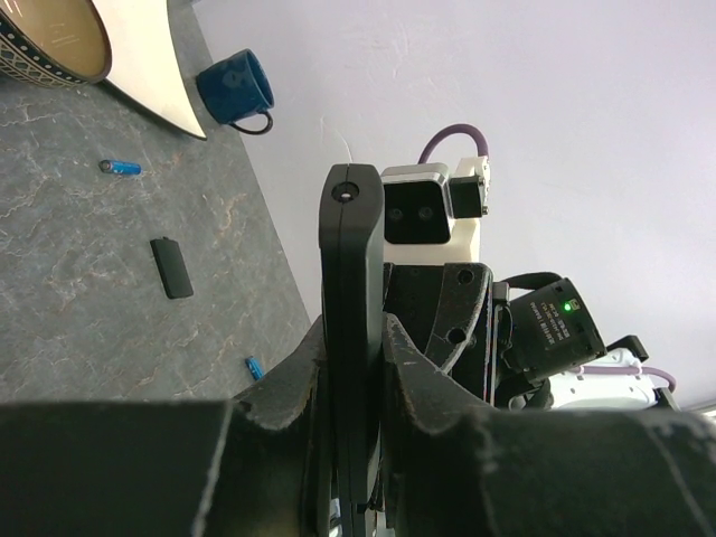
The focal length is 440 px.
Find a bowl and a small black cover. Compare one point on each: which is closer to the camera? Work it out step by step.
Bowl: pixel (53, 39), depth ≈ 30.4 cm
Small black cover: pixel (168, 254), depth ≈ 40.8 cm
Comparison: 30.4 < 40.8
Answer: bowl
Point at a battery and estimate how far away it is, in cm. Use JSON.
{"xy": [110, 167], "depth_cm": 36.8}
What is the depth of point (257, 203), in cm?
72.6
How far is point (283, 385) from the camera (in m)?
0.089
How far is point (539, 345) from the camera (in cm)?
27.6
